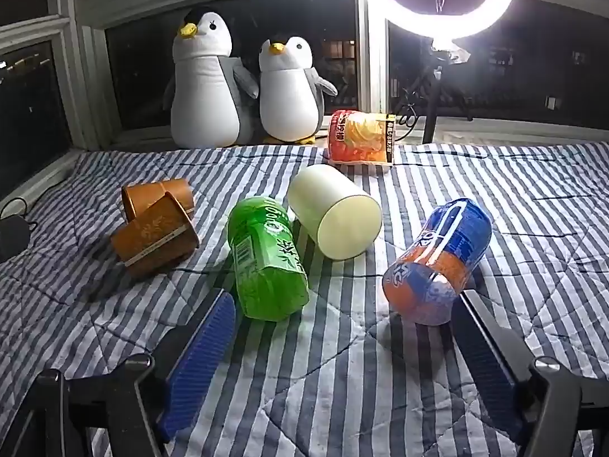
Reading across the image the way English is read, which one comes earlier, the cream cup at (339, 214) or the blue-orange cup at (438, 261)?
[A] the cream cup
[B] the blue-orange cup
A
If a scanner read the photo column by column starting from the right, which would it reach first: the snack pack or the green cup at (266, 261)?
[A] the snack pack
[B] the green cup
A
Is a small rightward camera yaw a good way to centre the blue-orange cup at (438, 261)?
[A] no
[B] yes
B
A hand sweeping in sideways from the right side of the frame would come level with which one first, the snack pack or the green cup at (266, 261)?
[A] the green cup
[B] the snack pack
B
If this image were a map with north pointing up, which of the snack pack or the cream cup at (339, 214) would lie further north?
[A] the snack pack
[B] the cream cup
A
